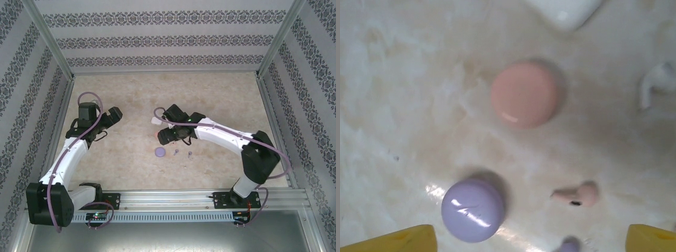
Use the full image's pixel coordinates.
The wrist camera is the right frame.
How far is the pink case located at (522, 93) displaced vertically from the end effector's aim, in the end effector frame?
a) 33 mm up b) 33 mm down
a) 33 mm up
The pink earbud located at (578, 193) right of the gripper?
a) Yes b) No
a) Yes
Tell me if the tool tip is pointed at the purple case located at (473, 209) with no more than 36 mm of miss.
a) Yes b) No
b) No
